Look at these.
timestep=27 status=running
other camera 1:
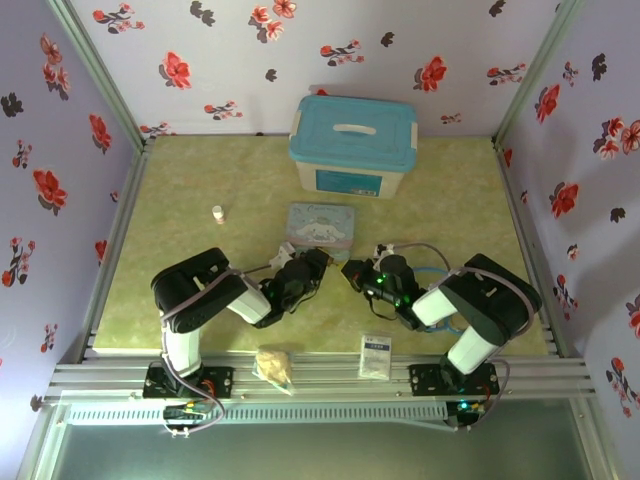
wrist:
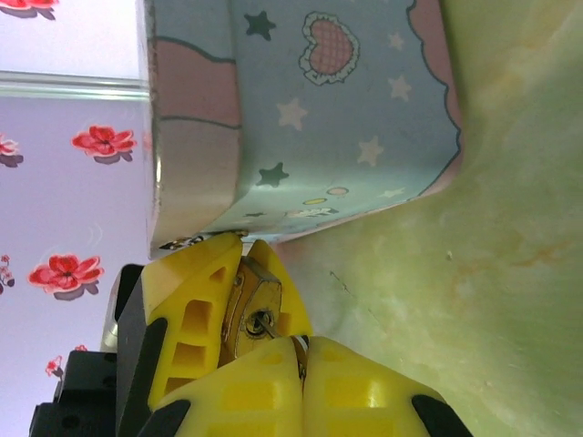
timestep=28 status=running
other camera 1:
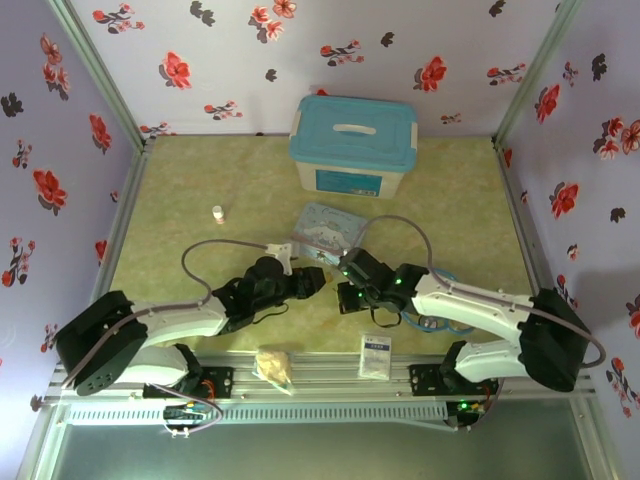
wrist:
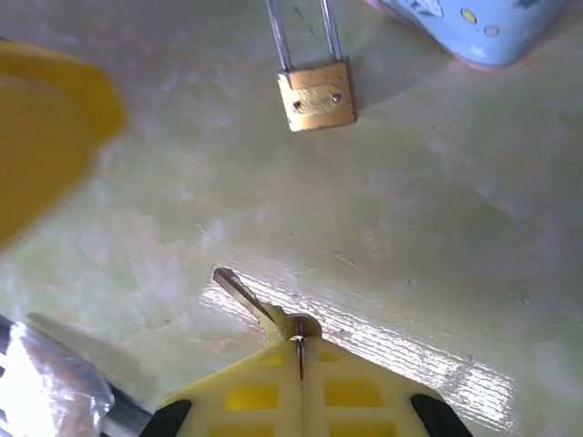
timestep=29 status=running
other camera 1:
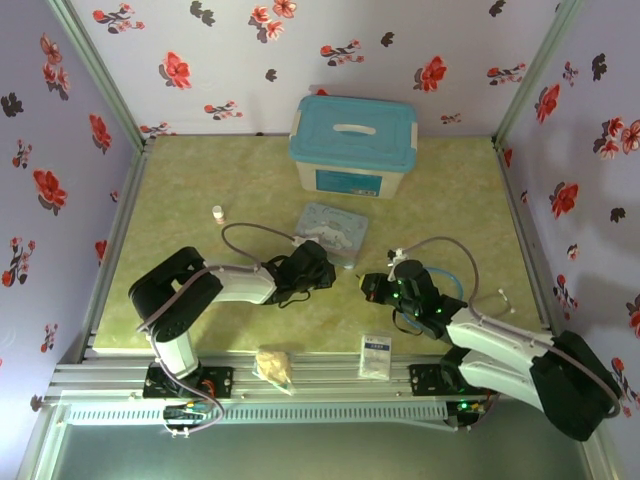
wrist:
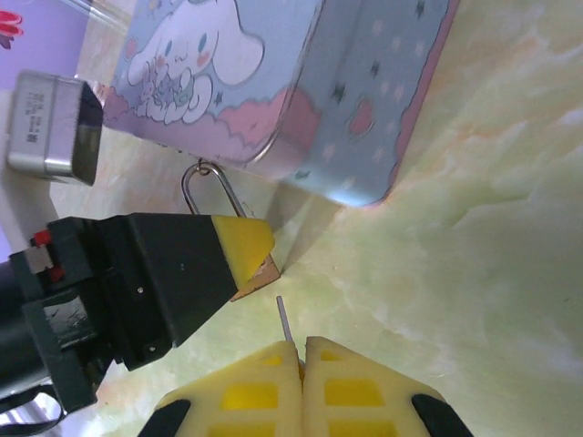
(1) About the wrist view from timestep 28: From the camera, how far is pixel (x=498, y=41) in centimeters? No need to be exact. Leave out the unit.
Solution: 11
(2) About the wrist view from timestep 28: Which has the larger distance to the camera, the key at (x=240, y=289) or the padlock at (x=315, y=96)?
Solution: key
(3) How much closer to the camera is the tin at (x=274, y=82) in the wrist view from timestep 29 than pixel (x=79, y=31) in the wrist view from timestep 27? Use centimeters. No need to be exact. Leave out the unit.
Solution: 50
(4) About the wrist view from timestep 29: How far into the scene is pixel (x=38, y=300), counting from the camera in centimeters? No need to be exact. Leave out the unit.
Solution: 12
